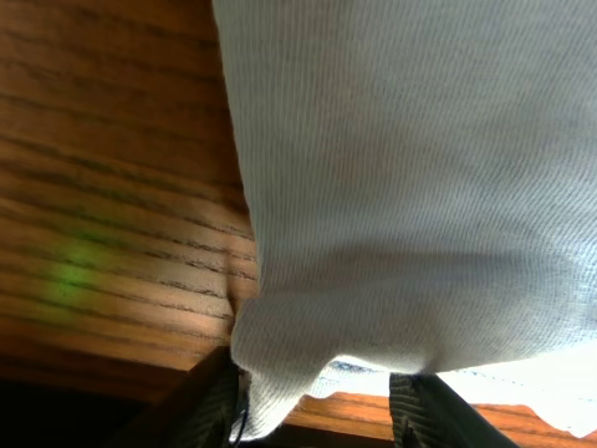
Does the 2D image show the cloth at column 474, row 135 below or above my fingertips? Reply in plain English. In the 2D image, the cloth at column 474, row 135 is above the fingertips.
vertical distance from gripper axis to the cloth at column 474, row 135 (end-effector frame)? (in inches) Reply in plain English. Roughly 2.2 inches up.
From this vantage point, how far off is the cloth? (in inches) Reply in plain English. Approximately 2.6 inches.
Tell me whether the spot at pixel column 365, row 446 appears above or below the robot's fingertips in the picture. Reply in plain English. The spot at pixel column 365, row 446 appears below the robot's fingertips in the picture.
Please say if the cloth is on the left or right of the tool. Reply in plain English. Right, that's it.
